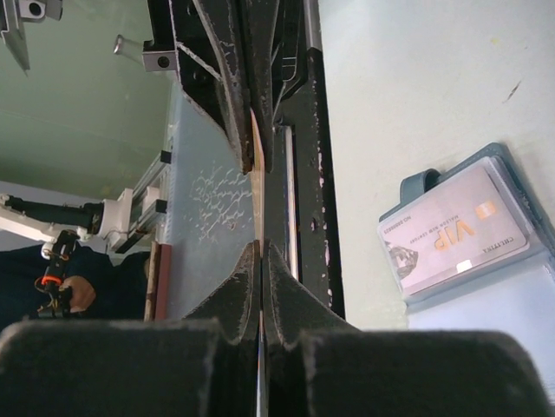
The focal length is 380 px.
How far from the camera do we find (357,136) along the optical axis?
0.356 m

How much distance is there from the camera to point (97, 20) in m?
1.196

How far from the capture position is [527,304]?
0.664 feet

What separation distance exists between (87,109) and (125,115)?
148mm

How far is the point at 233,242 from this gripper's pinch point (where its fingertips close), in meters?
0.375

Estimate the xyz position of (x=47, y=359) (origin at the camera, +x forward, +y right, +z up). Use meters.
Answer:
(0.030, -0.019, -0.013)

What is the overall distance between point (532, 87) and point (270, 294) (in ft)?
0.760

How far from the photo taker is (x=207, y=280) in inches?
22.34

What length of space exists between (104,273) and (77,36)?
0.804 meters

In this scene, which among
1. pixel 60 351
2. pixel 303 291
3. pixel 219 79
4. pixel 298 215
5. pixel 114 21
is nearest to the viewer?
pixel 60 351

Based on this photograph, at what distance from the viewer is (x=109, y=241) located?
1.068 m

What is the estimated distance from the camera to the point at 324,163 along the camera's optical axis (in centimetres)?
39.1

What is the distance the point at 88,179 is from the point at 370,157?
190.4 centimetres

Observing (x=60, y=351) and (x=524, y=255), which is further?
(x=524, y=255)

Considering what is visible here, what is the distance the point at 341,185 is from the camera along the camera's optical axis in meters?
0.362

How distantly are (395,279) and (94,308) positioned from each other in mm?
950

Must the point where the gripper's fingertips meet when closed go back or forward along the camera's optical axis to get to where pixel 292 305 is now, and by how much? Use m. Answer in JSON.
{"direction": "back", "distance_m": 0.064}

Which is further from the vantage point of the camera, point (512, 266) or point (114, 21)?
point (114, 21)

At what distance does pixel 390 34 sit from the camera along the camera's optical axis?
13.55 inches

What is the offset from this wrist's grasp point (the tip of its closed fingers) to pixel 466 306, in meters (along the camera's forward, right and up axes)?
(0.079, 0.121, -0.042)

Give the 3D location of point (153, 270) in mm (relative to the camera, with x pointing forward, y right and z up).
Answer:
(679, -227, -114)

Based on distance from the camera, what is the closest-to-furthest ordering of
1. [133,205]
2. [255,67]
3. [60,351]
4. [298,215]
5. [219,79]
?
[60,351] < [255,67] < [219,79] < [298,215] < [133,205]

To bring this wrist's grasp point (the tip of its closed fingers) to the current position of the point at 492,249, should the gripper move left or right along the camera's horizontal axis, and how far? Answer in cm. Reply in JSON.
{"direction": "right", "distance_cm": 13.2}

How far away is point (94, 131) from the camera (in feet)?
5.300

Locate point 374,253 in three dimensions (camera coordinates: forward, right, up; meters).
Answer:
(0.313, 0.080, -0.037)

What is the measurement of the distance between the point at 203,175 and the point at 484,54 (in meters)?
0.491
